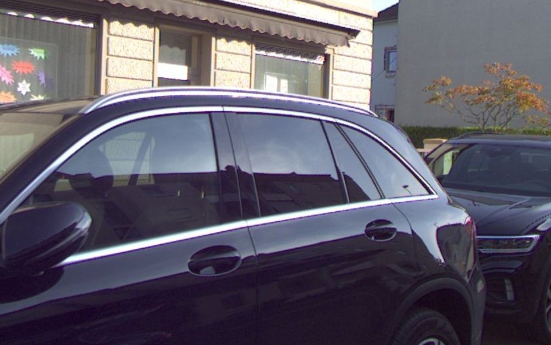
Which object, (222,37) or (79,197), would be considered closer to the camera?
(79,197)

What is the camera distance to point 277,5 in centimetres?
1132

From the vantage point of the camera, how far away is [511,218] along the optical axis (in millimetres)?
5350

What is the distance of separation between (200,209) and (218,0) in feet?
21.7

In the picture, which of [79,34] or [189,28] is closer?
[79,34]

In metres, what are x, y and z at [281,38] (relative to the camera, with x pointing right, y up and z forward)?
(0.07, 2.18, 11.38)

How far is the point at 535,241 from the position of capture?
523 cm

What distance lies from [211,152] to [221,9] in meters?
7.90

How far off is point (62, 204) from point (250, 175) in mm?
1331

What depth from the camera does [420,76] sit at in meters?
28.6

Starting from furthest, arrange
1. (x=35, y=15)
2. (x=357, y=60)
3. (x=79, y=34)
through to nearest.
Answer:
1. (x=357, y=60)
2. (x=79, y=34)
3. (x=35, y=15)

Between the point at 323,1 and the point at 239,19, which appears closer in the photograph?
the point at 239,19

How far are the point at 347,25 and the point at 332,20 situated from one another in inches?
18.6

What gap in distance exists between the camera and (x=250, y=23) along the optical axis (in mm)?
10450

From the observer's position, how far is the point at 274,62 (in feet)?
40.1

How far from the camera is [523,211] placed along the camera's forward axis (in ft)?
17.9

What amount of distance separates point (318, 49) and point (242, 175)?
33.2 ft

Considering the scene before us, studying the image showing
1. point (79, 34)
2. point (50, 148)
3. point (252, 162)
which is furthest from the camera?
point (79, 34)

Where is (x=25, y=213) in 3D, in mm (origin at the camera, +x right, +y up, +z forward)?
(-1257, -204, 3212)

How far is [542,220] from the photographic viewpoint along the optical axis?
537 centimetres

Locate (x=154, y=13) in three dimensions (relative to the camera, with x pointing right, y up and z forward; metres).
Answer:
(-1.73, 2.19, 9.31)

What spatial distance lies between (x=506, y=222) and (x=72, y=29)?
6.22 meters

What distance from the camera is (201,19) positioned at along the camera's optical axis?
9969mm
